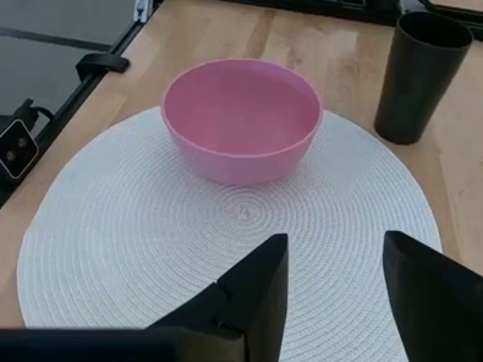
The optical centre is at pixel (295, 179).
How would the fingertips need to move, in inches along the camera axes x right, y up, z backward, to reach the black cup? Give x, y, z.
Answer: (4.1, 5.1, -11.1)
